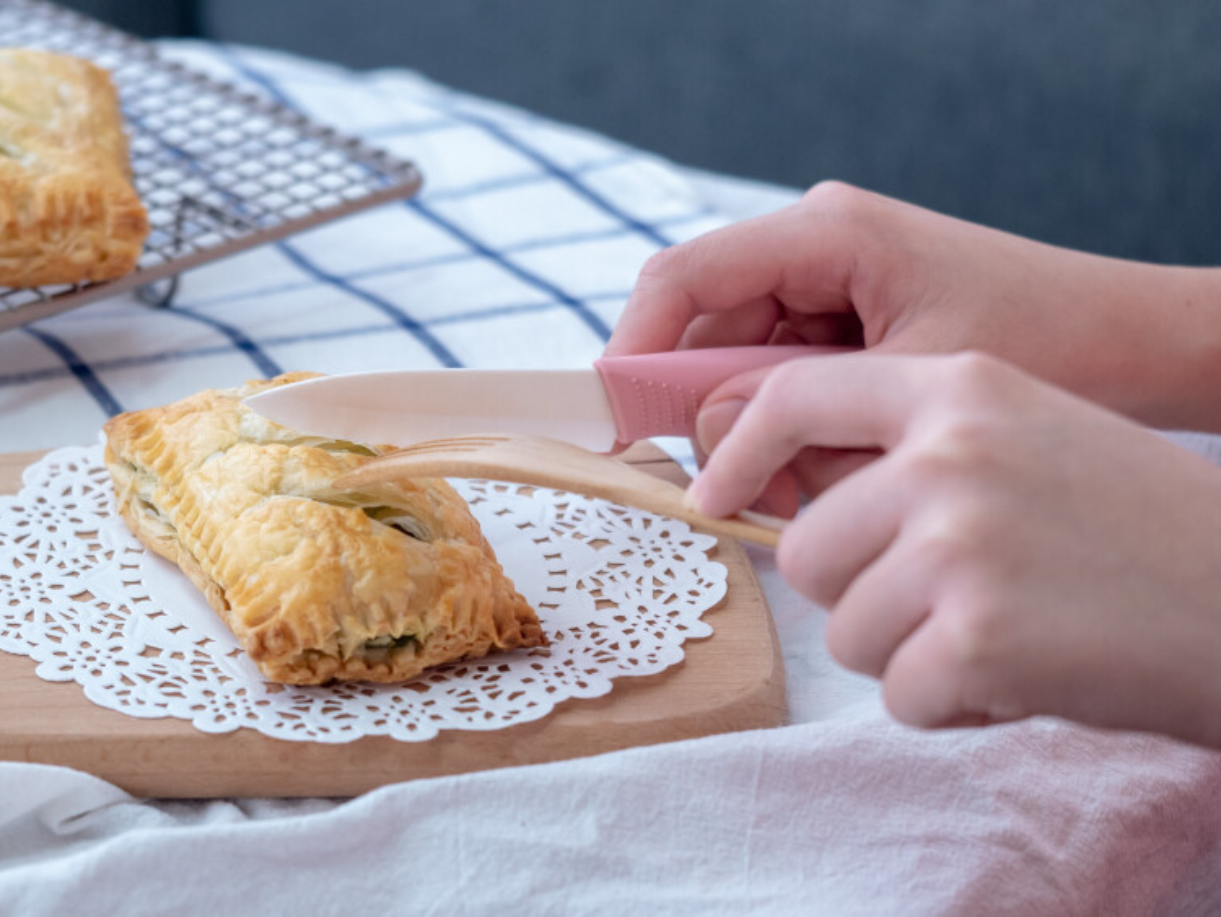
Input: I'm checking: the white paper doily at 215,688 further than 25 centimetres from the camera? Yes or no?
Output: yes
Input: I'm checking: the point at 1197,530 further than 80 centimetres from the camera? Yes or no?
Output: no
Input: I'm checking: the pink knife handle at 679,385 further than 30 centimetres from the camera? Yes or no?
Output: yes
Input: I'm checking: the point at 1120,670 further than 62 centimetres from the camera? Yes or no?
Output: no
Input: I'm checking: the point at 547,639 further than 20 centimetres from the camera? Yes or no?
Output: yes
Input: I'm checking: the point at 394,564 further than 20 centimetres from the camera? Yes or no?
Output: yes
